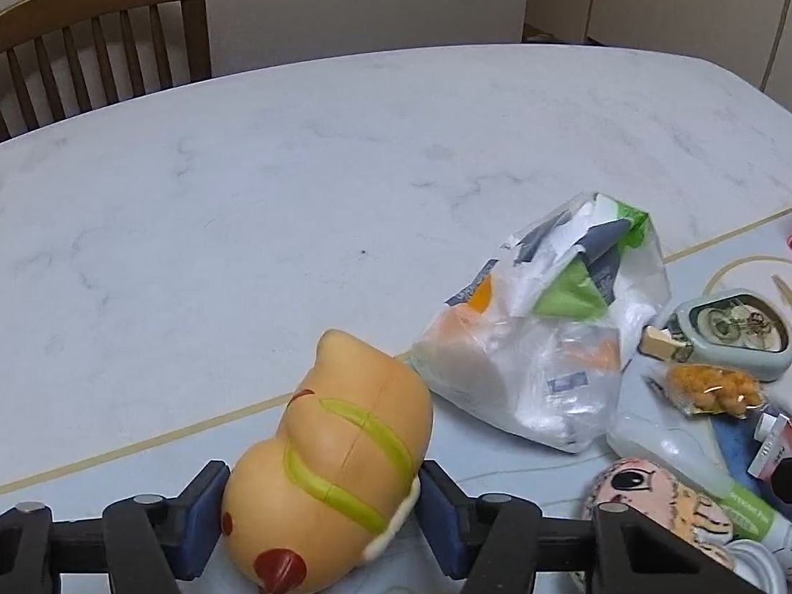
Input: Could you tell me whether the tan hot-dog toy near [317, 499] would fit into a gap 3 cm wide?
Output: No.
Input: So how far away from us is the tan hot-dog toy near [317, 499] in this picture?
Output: 122 mm.
